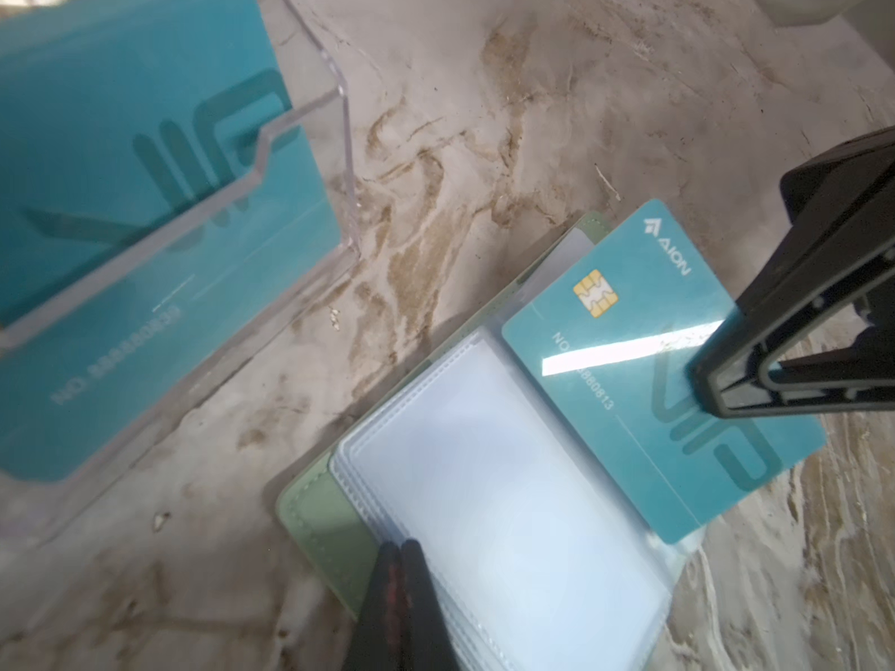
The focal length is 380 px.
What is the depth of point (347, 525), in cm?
9.6
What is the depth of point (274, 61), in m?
0.080
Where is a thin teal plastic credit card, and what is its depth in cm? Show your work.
Position in the image: (626, 370)
Edge pixels: (576, 262), (746, 494)
Span in the image = sqrt((746 - 576)^2 + (494 - 262)^2) = 288 px
Physical span: about 8.1 cm
Distance = focal length * physical span / span in the image = 380 * 8.1 / 288 = 10.7 cm
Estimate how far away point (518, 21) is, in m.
0.186
